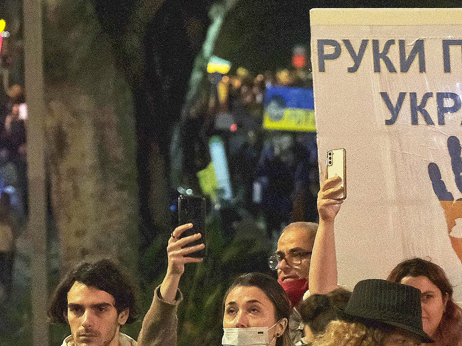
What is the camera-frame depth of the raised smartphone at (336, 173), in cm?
1220.0
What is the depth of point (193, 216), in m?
10.995
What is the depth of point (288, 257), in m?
12.575
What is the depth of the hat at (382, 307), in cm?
940.0
